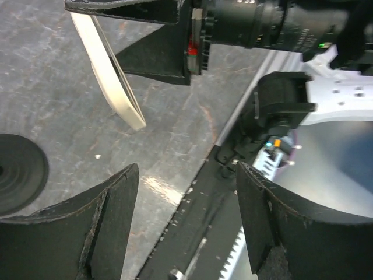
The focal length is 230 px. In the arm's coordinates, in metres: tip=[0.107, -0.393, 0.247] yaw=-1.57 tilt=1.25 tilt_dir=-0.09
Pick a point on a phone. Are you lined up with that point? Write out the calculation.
Phone: pixel (108, 81)
Spot straight below the gripper: (148, 202)
Gap right in the image ≈ -0.056 m
Gap up in the image ≈ 0.054 m
Image right, in the arm's axes = (cos(yaw), sin(yaw)) = (cos(-1.57), sin(-1.57)) = (0.001, -1.000)
Image up, in the arm's axes = (-sin(yaw), cos(yaw)) = (1.000, 0.001)
Move = gap right × image right + gap up × image up = -0.056 × (0.001, -1.000) + 0.054 × (1.000, 0.001) = (0.054, 0.056) m
New position = tip + move = (0.107, -0.393) + (0.054, 0.056) = (0.161, -0.337) m
Distance to move = √(0.054² + 0.056²) = 0.078 m
Lined up (within 0.02 m)? 0.078 ≥ 0.02, so no
